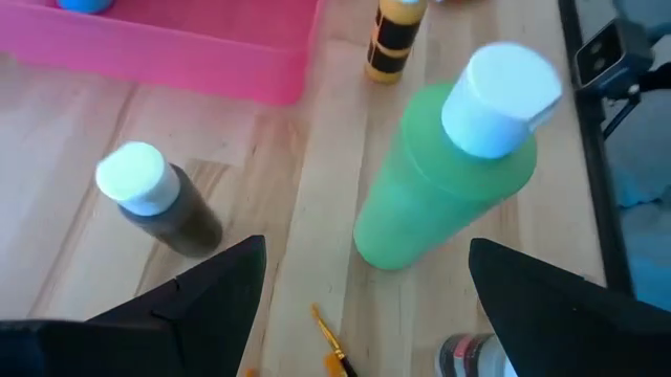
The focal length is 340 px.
How far forward until the jaws are level with the dark brown bottle at 167,204 (millimeters)?
=> 44
to reach the dark brown bottle at 167,204 do the jaws go right?
=> No.
What's the left/right, up/down, in/out move that gets the jaws onto the green bottle at 446,179 (millimeters)? Positive means left and up and forward.
=> (-24, +22, +8)
